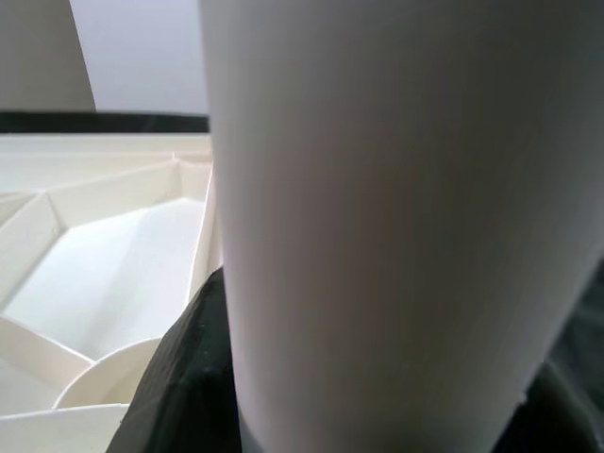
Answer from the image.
Q: What's the distance to point (559, 156) from the camera position? Round it.
A: 0.04 metres
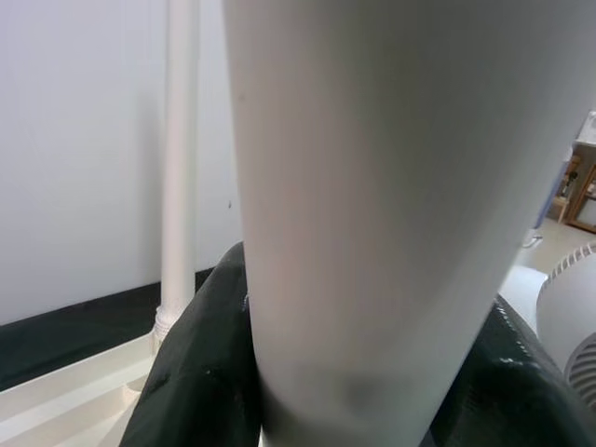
Q: What's the distance to the white plastic table leg located at (372, 214) from the camera position? Round it.
A: 0.05 metres
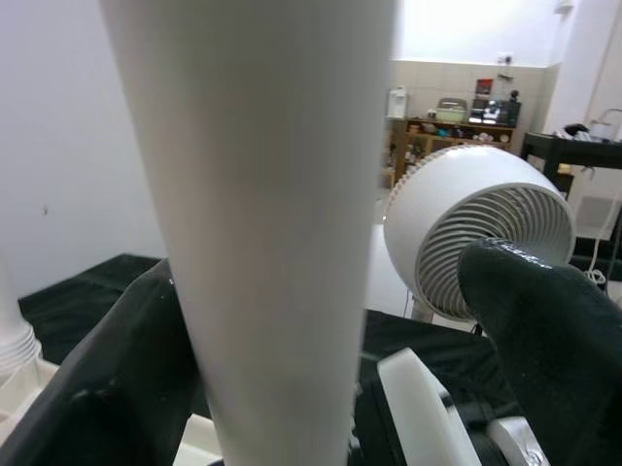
Q: What's the distance to point (534, 367) from the camera position? Round it.
A: 0.07 metres
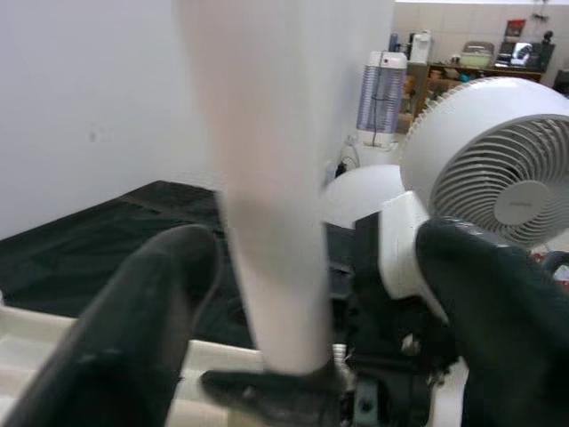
Q: What's the distance to the leg located at (276, 221) from the camera position? Round it.
A: 0.11 metres
